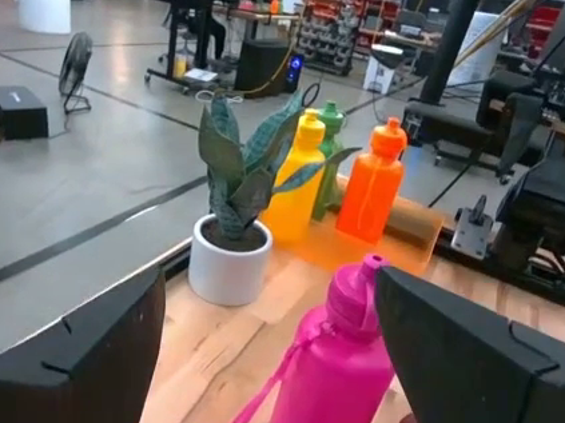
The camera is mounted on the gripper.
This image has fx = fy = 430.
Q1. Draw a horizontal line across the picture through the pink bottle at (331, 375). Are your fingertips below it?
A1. Nope.

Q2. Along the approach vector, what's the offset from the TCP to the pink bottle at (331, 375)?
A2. 13.1 cm.

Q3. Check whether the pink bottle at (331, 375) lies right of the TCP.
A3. Yep.

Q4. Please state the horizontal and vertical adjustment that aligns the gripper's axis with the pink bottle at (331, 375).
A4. Right: 5.4 cm / down: 14.4 cm.

